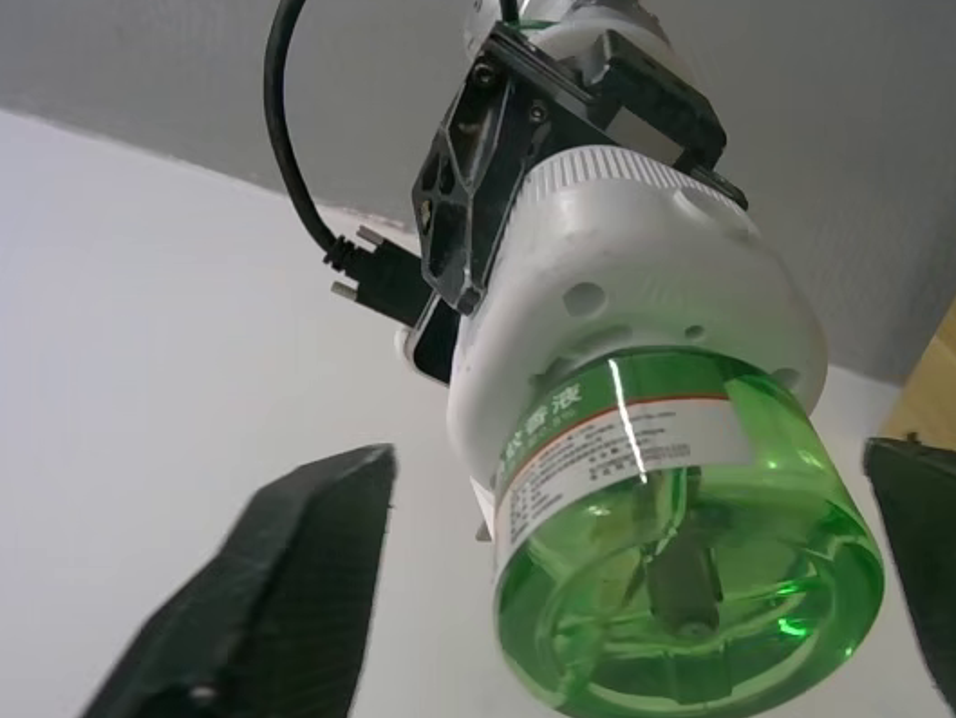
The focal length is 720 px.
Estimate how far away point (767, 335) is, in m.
0.107
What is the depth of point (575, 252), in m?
0.095
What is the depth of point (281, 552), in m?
0.067
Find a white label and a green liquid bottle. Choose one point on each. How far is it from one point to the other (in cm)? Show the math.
White label: at (685, 431), depth ≈ 8.6 cm
Green liquid bottle: at (637, 519), depth ≈ 8.3 cm
Difference across the image ≈ 1.2 cm
Depth difference = 8.6 - 8.3 = 0.3 cm
Straight-line distance = √(difference across the image² + depth difference²) = √(1.2² + 0.3²) = 1.2 cm
